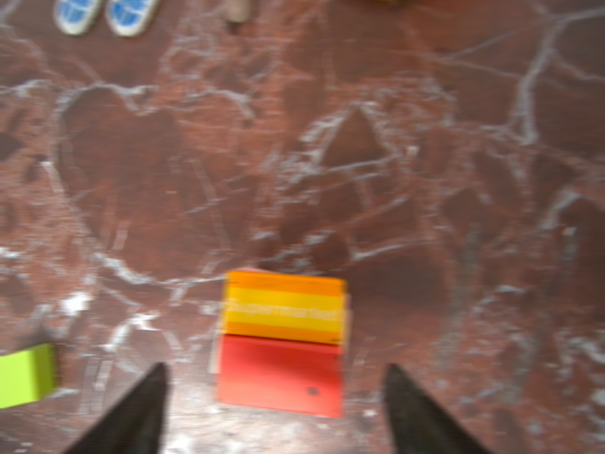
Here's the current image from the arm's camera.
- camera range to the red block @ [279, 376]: 0.120 m
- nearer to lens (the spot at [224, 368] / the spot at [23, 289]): the spot at [224, 368]
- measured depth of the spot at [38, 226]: 0.168 m
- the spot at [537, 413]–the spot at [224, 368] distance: 0.184 m
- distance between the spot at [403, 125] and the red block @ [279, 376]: 0.162 m
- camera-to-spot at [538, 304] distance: 0.172 m
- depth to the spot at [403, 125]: 0.181 m
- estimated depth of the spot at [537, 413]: 0.166 m
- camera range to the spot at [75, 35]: 0.183 m
